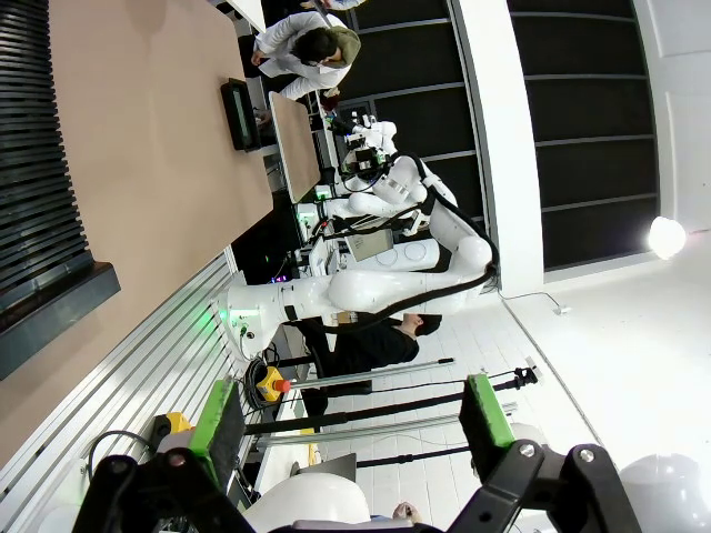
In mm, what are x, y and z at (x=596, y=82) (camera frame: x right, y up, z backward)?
(3175, 2501, -4214)

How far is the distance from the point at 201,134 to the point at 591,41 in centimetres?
548.8

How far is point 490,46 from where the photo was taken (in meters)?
3.96

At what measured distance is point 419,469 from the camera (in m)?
2.83

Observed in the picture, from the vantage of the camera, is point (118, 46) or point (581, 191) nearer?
point (118, 46)

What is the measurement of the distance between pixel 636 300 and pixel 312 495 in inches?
202.71

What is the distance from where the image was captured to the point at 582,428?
8.804ft

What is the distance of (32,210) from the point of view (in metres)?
0.27

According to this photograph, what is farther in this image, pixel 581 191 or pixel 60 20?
pixel 581 191

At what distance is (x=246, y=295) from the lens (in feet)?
3.44

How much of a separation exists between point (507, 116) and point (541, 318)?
2.41 meters

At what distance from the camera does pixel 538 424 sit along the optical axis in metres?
2.88

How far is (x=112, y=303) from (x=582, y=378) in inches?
150.12

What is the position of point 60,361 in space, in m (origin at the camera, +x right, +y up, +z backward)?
(-0.275, -0.083, -0.299)

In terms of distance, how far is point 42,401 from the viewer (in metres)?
0.26

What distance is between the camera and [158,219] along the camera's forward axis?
1.738ft

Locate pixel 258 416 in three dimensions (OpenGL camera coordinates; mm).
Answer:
(-281, -420, -1098)

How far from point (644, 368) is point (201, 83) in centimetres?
406.8

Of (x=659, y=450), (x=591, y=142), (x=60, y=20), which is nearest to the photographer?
(x=60, y=20)

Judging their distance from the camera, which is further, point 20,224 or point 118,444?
point 118,444

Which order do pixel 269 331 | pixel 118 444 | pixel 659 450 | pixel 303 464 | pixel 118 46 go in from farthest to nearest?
pixel 659 450, pixel 303 464, pixel 269 331, pixel 118 444, pixel 118 46

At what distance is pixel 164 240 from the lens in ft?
1.77

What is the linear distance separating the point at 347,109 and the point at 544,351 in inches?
140.23
